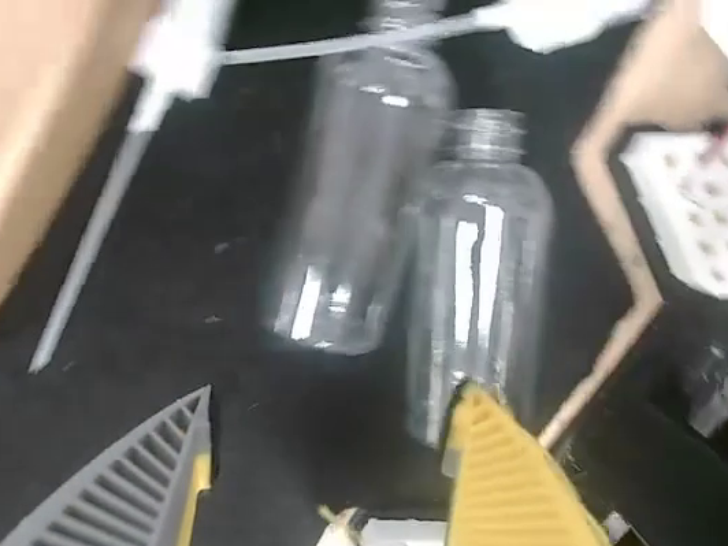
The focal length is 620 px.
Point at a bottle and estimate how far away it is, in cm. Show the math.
Pixel: (481, 215)
Edges: (413, 278), (545, 278)
Size in pixels = 545 - 413 = 132 px
Real size ~ 4.9 cm
Depth = focal length * real size / size in pixels = 620 * 4.9 / 132 = 23.0 cm
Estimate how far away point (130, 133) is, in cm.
23.5
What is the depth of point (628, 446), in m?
0.23
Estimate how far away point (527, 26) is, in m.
0.22
